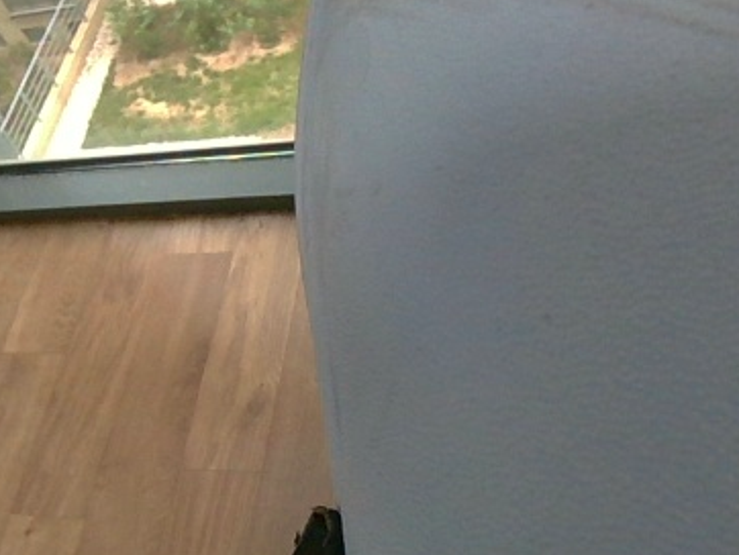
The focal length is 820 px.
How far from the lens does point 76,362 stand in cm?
103.2

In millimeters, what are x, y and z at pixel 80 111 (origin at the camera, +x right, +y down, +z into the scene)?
(-403, -232, 1127)

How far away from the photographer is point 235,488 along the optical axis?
0.882 m

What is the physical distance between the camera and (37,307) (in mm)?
1102

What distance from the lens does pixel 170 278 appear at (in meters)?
1.083

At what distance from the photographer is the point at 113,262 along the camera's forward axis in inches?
44.12

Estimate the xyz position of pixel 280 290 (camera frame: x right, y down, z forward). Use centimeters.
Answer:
(-11.4, 1.8, 103.4)

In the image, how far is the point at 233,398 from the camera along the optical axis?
95.2 cm

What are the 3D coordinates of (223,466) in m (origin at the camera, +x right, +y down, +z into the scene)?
(-0.166, 0.215, 0.903)

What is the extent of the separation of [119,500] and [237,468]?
0.146 metres

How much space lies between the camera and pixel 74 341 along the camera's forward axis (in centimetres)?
105.4

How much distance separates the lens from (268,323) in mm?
1008

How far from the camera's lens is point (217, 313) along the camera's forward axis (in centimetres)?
103.4
